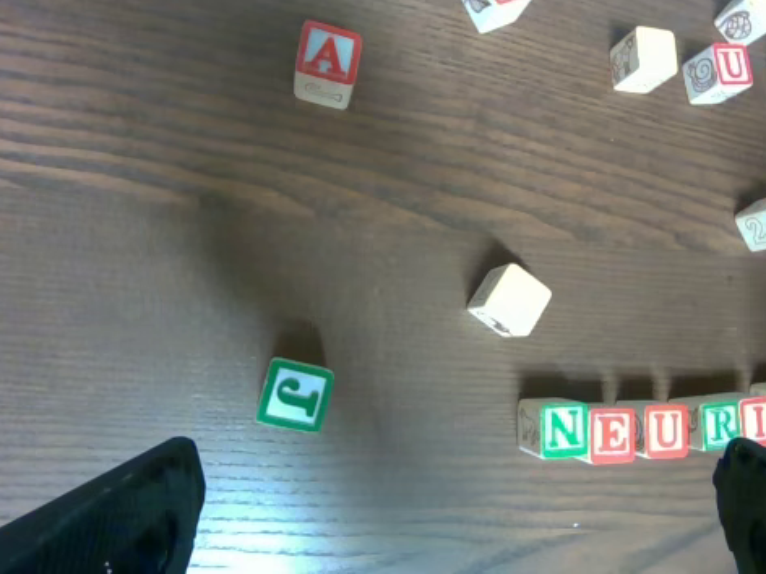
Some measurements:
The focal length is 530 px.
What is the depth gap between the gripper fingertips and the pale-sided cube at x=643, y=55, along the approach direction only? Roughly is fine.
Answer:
~29 centimeters
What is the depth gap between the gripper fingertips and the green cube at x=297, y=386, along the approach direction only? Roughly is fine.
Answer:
~13 centimeters
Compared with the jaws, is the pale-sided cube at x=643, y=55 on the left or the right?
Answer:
right
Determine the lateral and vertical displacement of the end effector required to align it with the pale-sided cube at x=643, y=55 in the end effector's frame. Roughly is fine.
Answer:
12 centimeters to the right; 6 centimeters up
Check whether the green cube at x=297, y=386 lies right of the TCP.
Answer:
no
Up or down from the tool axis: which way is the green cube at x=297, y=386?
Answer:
down
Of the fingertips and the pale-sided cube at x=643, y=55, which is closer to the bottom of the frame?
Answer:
the fingertips
